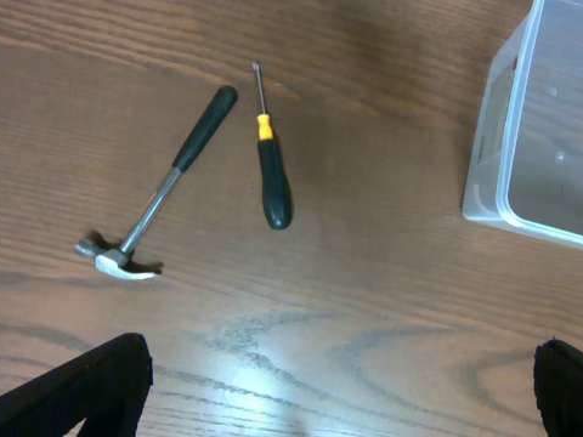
<question>In which lateral direction, left or right, does the hammer at <153, 199> sit relative to the gripper?</question>
<answer>left</answer>
<question>Along the gripper's forward direction, how far do the fingertips have left to the black-and-yellow screwdriver at <269, 164>?</question>
<answer>0.249 meters</answer>
<question>how far do I still have to push forward to be even with the hammer at <153, 199></question>
<answer>0.234 meters</answer>
<question>State the lateral offset of the black-and-yellow screwdriver at <269, 164> with respect to the gripper tips.</question>
<answer>left: 0.063 meters</answer>
